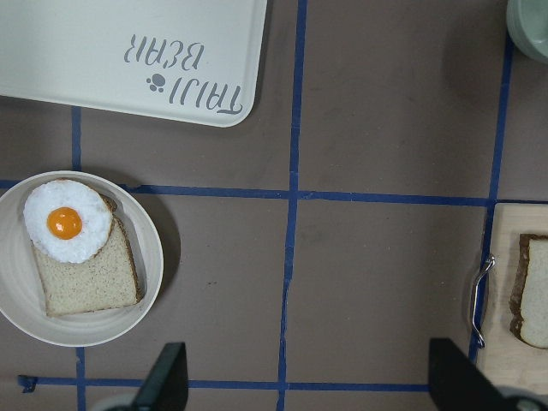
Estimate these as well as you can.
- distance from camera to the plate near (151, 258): 18.0 in
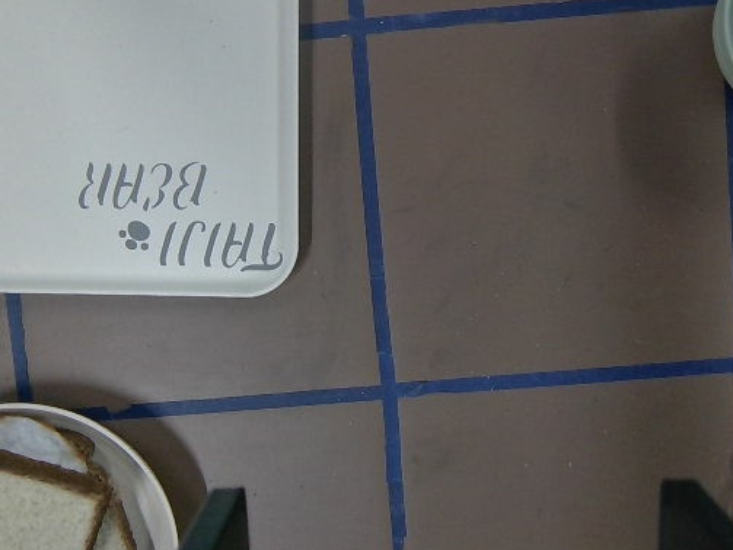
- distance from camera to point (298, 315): 17.9 in
